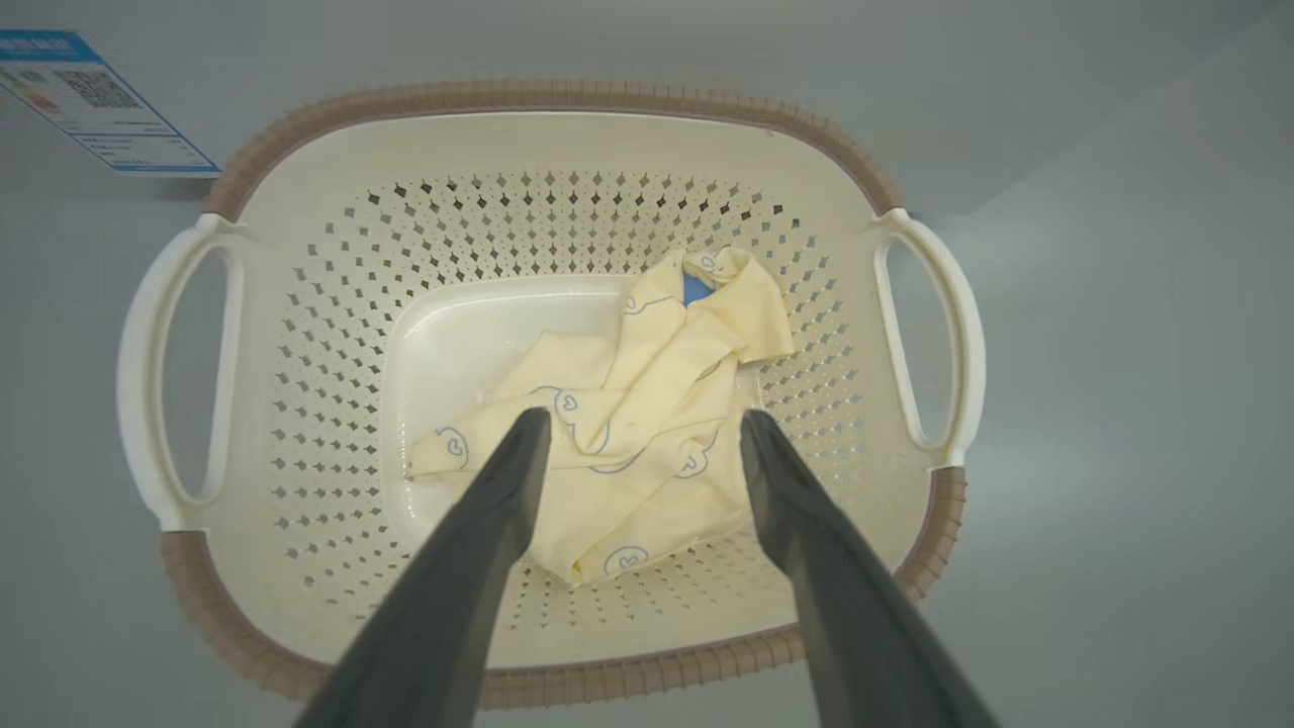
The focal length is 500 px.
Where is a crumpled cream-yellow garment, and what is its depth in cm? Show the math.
Position in the image: (648, 403)
Edges: (560, 333), (696, 543)
Size in pixels = sqrt((696 - 560)^2 + (543 - 333)^2) = 250 px
Real size ≈ 14.7 cm
Distance = focal length * real size / size in pixels = 500 * 14.7 / 250 = 29.4 cm
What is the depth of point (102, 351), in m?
0.307
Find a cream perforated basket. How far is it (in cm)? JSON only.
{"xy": [334, 303], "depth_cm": 26.3}
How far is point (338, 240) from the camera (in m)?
0.247
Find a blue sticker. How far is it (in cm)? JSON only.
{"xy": [96, 101], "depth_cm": 23.0}
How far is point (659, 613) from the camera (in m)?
0.218
